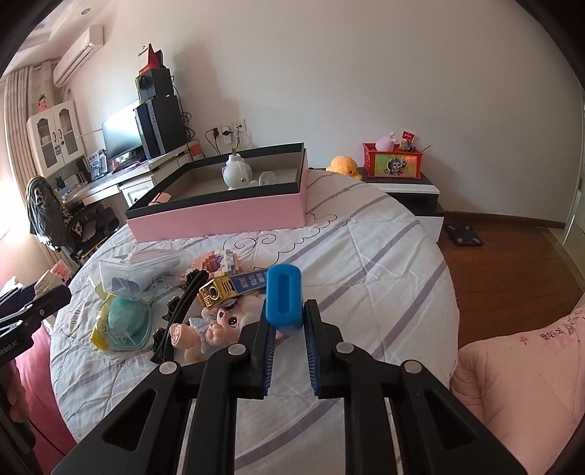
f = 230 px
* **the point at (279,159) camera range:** 17.7 in
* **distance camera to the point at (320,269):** 8.3 in
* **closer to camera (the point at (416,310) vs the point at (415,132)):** the point at (416,310)
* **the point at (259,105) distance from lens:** 46.7 in
